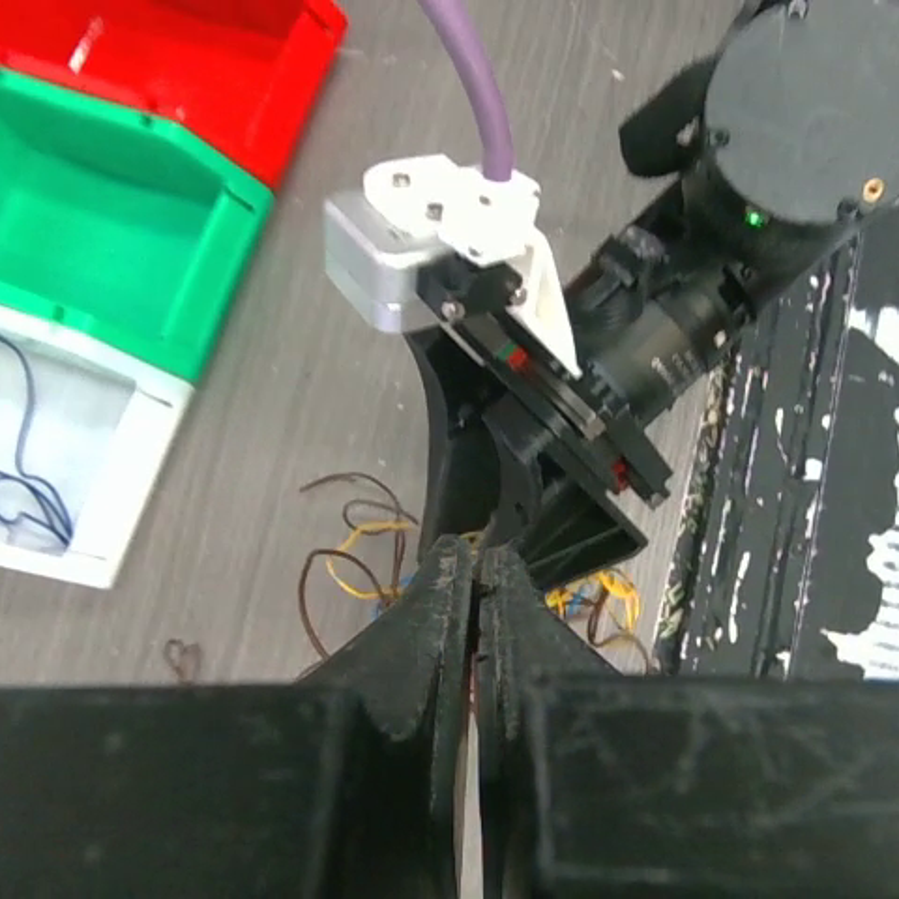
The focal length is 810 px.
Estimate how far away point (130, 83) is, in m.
0.511
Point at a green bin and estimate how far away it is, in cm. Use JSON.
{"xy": [49, 201], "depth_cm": 49.8}
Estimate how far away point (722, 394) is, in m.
0.479
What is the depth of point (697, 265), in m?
0.262
